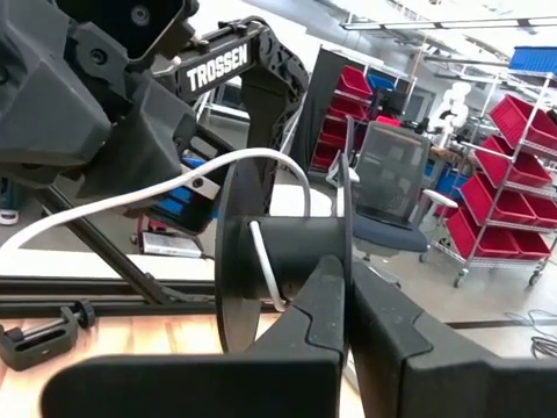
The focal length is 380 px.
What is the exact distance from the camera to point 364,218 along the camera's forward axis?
228.8 centimetres

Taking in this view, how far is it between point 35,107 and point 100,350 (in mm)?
450

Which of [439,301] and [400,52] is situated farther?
[400,52]

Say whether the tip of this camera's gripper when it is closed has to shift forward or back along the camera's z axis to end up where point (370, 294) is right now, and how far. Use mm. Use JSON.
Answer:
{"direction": "back", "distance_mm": 30}

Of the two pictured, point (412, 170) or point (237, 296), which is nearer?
point (237, 296)

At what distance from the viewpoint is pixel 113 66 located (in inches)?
6.80

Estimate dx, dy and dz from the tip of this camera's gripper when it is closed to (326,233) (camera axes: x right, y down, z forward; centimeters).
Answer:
(-0.4, -1.1, 1.2)

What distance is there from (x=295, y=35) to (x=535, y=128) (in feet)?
10.478

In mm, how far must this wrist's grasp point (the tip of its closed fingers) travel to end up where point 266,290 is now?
29

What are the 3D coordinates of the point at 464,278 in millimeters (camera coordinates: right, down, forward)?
(1642, 610, 3174)

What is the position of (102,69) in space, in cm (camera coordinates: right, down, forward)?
(-7.6, -6.1, 17.0)

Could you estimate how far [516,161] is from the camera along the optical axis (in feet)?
9.361

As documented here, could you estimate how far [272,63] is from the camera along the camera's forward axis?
18.14 inches

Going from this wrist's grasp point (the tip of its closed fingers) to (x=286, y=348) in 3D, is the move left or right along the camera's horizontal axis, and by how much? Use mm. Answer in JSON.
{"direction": "left", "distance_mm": 18}

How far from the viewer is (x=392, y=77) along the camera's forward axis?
5.123 m

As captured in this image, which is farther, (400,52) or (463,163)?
(400,52)

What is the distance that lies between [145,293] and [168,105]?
456 millimetres

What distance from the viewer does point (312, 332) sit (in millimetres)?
63

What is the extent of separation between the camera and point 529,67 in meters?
2.736

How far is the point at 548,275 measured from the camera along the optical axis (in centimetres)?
384.5

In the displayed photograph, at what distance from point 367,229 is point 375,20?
4.061 metres

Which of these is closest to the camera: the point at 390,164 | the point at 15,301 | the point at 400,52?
the point at 15,301

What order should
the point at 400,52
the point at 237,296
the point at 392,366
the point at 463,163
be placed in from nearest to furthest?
the point at 392,366 → the point at 237,296 → the point at 463,163 → the point at 400,52

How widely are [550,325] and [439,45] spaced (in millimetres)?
3938

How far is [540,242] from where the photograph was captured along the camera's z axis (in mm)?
3303

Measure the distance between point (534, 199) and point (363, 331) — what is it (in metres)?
3.846

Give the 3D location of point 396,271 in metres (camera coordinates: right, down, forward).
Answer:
(0.956, 0.504, 2.972)
